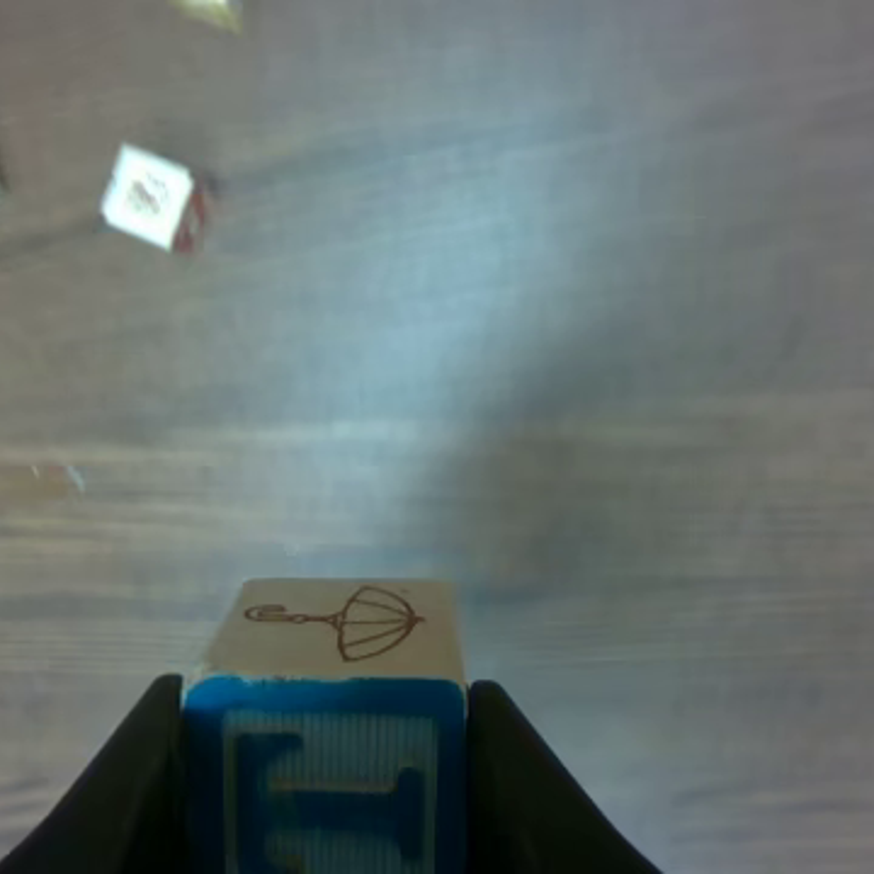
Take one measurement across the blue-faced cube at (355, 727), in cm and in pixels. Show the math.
Real size ≈ 2.8 cm
Edges: (188, 727), (464, 727)
Apparent size = 464 - 188 = 276 px
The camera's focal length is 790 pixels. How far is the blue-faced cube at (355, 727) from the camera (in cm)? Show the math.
Depth = focal length × real size / apparent size = 790 × 2.8 / 276 = 8.0 cm
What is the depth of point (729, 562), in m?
0.323
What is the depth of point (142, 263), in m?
0.348
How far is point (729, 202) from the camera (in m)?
0.308
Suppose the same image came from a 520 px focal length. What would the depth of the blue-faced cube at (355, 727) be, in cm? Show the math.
Depth = focal length × real size / apparent size = 520 × 2.8 / 276 = 5.3 cm
